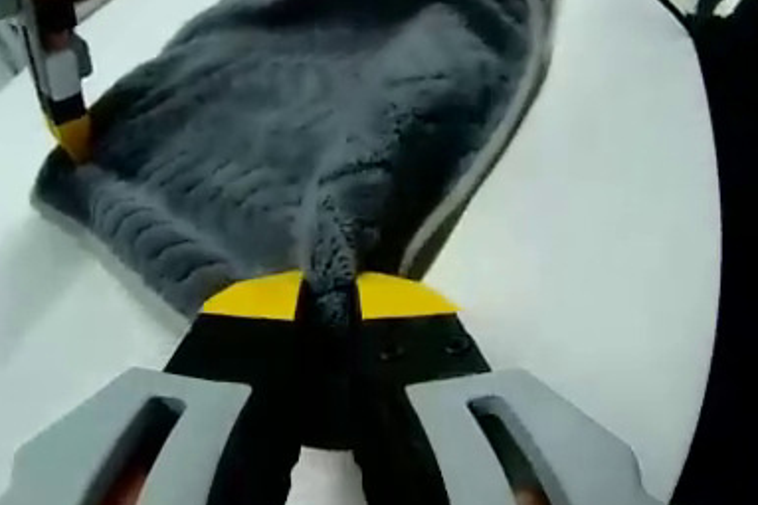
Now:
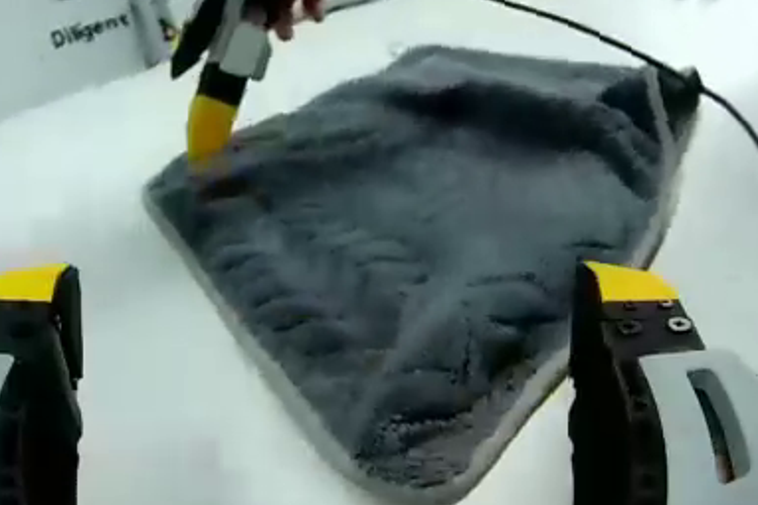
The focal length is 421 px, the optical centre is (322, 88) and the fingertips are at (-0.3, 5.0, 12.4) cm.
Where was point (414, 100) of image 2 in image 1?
[261, 14]
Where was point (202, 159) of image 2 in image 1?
[75, 144]
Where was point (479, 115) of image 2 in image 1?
[327, 9]
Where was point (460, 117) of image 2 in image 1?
[309, 17]
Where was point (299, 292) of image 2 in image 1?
[191, 239]
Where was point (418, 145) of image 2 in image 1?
[273, 59]
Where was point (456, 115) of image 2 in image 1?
[305, 17]
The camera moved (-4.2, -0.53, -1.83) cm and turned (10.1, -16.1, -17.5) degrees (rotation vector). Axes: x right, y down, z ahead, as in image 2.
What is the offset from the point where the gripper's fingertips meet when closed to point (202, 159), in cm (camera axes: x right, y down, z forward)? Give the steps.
Same point in image 1: (75, 144)
Lens distortion: too large to triangulate
Depth ≈ 33.5 cm
Right of the camera ≈ -9.9 cm
Down from the camera ≈ 5.9 cm
From the fingertips = (right, down, depth) - fingertips = (-9.9, 5.9, 33.5) - (-0.3, 5.0, 12.4) = (-9.6, 0.9, 21.1) cm
Would the fingertips close on that exact spot? no
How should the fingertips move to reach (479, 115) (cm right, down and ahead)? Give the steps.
Same point in image 1: (327, 9)
Lens distortion: too large to triangulate
Depth ≈ 30.0 cm
Right of the camera ≈ 11.8 cm
Down from the camera ≈ 2.1 cm
From the fingertips = (right, down, depth) - fingertips = (11.8, 2.1, 30.0) - (-0.3, 5.0, 12.4) = (12.1, -2.9, 17.6) cm
Would the fingertips close on that exact spot? no
